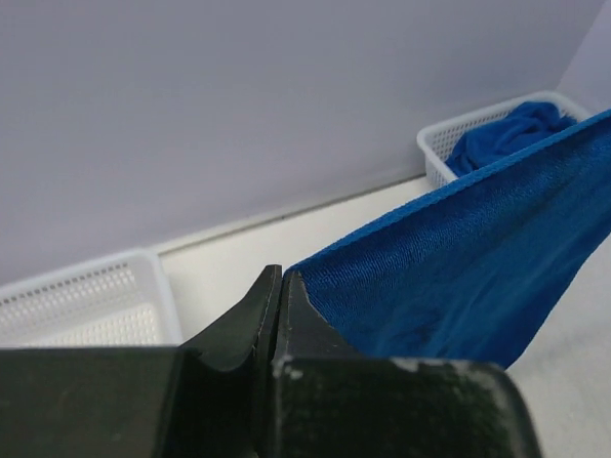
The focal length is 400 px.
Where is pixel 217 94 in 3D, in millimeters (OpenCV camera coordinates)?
(-121, -185, 553)

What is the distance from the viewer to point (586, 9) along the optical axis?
0.702m

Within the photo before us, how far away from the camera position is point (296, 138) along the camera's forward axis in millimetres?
674

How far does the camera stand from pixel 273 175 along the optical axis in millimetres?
720

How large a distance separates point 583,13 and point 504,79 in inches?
6.00

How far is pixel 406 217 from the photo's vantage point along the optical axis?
0.550ft

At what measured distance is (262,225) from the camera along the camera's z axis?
0.764 meters

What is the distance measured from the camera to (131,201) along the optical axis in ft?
2.103

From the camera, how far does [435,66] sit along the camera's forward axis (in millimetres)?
667

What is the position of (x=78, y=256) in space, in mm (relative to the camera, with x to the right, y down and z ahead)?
(-396, 48, 689)

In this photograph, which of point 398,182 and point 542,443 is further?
point 398,182

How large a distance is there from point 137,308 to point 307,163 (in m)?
0.379

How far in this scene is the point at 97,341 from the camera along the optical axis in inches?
23.96

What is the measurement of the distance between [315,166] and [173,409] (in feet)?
2.370

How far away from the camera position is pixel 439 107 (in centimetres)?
75.0

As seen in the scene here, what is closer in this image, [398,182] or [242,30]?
[242,30]

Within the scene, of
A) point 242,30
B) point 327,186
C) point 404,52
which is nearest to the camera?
point 242,30

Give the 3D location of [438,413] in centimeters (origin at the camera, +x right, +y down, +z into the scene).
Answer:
(1.0, 1.4, 3.0)

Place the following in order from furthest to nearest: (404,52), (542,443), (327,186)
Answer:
1. (327,186)
2. (404,52)
3. (542,443)

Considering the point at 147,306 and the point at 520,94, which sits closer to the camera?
the point at 147,306

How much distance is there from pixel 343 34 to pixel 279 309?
0.543 metres

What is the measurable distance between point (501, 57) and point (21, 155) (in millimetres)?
770

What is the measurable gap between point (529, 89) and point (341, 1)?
500 millimetres
